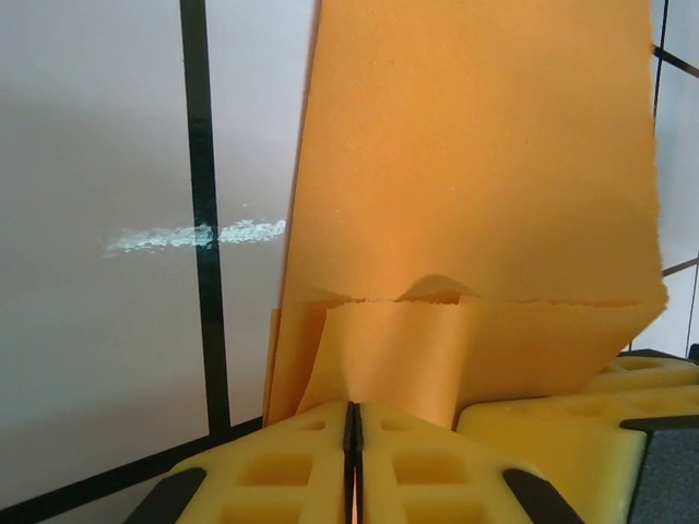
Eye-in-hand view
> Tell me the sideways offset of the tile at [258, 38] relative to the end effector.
1.7 centimetres left.
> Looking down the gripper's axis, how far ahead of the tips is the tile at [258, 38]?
1.3 centimetres.
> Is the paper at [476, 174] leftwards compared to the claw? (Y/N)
N.
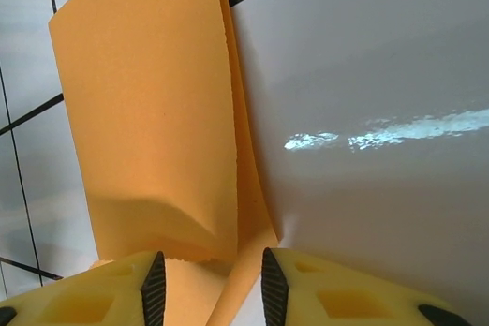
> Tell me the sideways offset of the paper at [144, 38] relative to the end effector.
2.3 centimetres left.
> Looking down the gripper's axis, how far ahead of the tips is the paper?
6.1 centimetres.
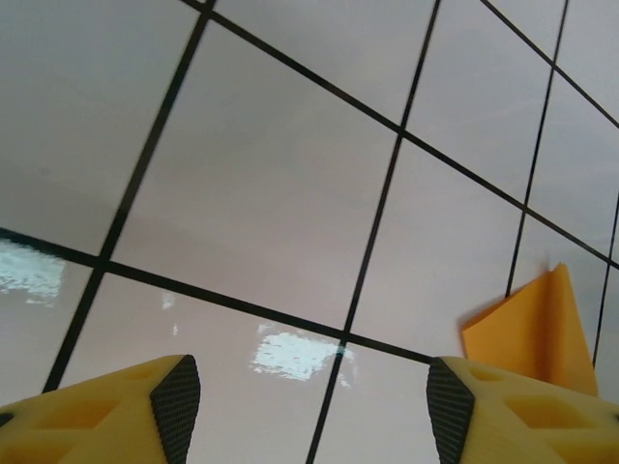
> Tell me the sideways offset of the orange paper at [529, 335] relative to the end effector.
12.9 centimetres right.
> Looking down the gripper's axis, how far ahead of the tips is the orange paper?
10.5 centimetres.
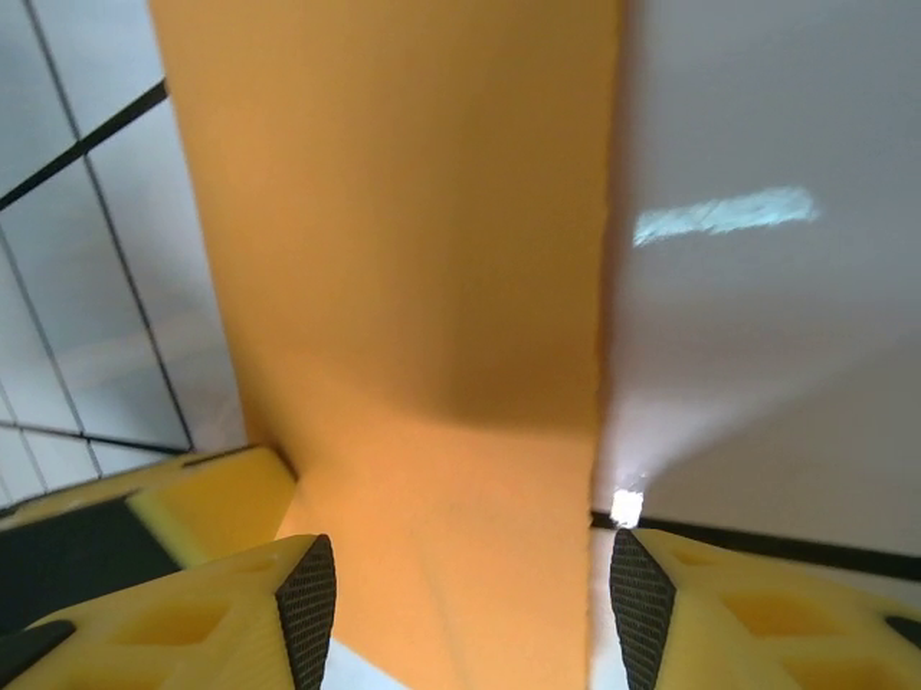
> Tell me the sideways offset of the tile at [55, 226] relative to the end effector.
14.3 centimetres left.
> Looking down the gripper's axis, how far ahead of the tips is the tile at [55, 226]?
12.6 centimetres.
